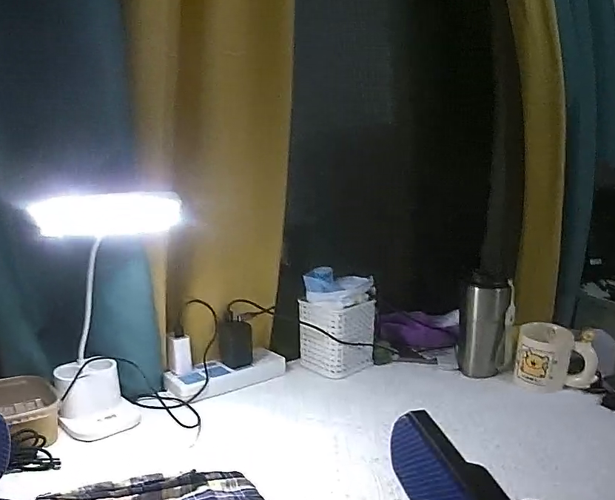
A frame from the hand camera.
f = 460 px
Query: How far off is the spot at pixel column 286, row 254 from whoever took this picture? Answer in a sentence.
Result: It's 0.749 m away.
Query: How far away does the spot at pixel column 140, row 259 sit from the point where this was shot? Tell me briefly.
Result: 0.518 m from the camera.
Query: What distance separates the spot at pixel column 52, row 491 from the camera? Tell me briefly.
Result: 0.363 m or so.
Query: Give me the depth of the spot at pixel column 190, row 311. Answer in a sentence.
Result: It's roughly 0.658 m from the lens.
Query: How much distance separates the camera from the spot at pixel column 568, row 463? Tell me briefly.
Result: Maybe 0.439 m.
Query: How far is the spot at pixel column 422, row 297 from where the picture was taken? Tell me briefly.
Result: Depth: 0.986 m.
